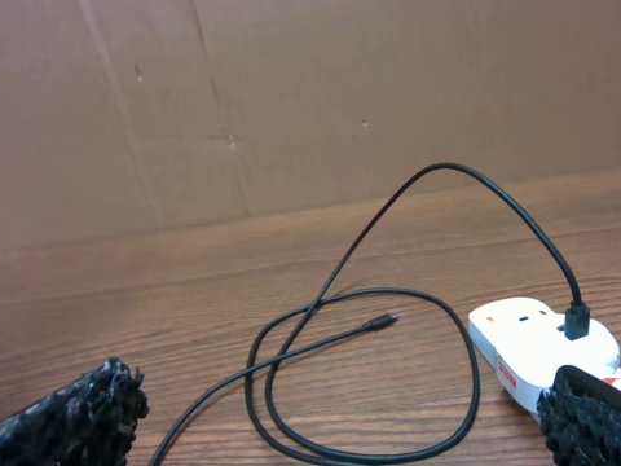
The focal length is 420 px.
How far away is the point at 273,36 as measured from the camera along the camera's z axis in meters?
0.549

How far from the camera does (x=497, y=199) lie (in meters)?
0.540

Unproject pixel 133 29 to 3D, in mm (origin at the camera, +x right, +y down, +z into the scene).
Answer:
(-228, -265, 563)

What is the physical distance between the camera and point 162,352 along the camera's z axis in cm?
40.6

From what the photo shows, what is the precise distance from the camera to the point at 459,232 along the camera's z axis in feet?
1.602

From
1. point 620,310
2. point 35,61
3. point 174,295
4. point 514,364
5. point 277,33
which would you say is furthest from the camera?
point 35,61

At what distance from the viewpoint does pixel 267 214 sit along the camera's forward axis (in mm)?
656

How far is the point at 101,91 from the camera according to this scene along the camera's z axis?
0.601m

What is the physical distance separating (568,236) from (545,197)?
10.7 centimetres

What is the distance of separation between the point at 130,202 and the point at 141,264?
13.6cm

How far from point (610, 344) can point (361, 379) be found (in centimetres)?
17.1

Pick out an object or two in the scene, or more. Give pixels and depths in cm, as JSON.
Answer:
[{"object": "socket", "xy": [538, 343], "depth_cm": 24.8}]

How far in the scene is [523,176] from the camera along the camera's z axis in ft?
1.962

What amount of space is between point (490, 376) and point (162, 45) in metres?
0.551

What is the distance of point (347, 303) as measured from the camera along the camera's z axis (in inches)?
16.27

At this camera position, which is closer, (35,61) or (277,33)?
(277,33)

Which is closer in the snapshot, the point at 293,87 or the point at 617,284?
the point at 617,284

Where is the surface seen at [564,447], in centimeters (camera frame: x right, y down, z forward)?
(5.4, 4.5, 8.4)
